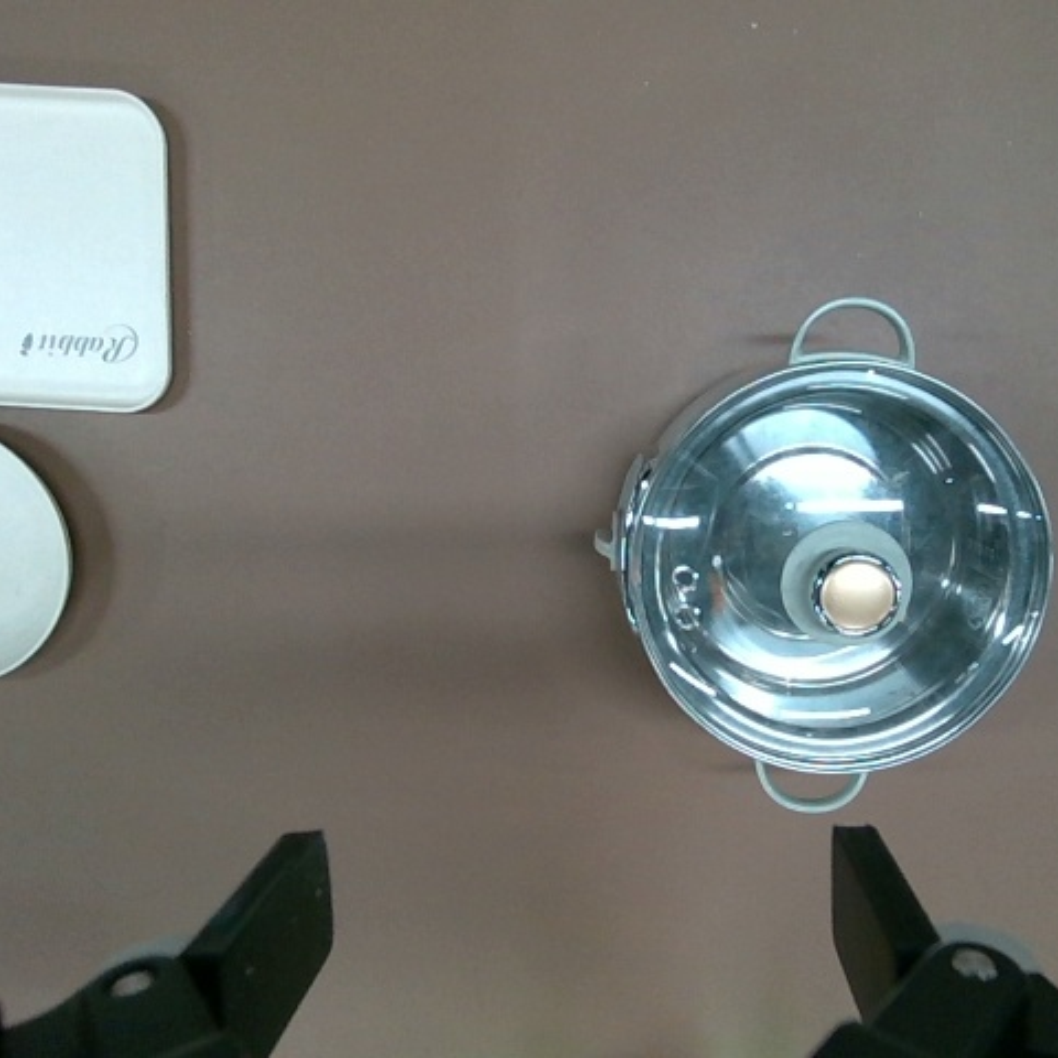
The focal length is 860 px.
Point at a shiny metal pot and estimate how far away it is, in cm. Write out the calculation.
Pixel: (825, 549)
Edges: (676, 701), (993, 421)
Span in pixels = √((993 − 676)² + (701 − 421)²) = 423 px
True span ≈ 24.1 cm
Depth = focal length × true span ÷ span in pixels = 860 × 24.1 ÷ 423 = 49.0 cm
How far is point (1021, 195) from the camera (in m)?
0.578
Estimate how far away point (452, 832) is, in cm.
66.2
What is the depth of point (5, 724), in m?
0.665
